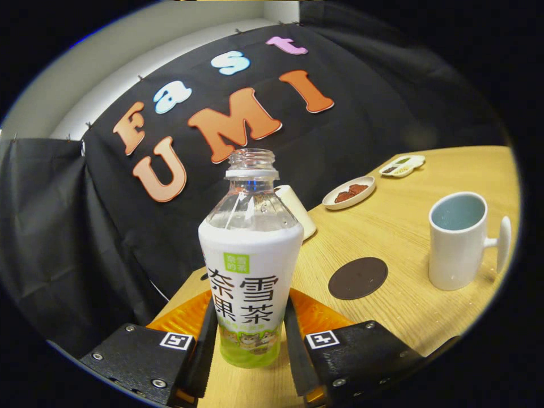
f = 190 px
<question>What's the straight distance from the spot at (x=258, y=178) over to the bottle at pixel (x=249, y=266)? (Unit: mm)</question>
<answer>51 mm.</answer>
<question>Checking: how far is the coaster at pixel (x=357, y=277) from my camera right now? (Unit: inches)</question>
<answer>9.3 in.</answer>
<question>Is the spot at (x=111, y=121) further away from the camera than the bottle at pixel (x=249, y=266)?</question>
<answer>Yes.</answer>
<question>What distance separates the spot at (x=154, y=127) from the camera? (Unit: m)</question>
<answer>0.740 m.</answer>
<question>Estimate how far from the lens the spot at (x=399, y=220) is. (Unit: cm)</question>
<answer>30.0 cm.</answer>
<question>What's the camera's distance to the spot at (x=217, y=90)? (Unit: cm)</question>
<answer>70.8 cm.</answer>
